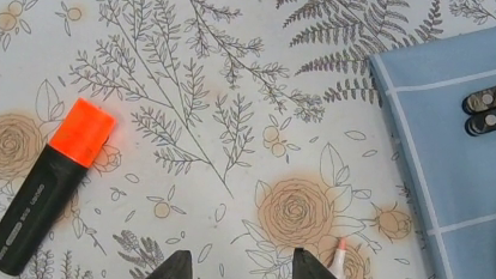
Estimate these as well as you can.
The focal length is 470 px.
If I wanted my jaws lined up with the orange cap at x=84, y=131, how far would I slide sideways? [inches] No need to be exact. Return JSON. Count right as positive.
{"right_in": -4}
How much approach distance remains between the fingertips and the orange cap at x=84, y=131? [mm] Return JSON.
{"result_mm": 117}
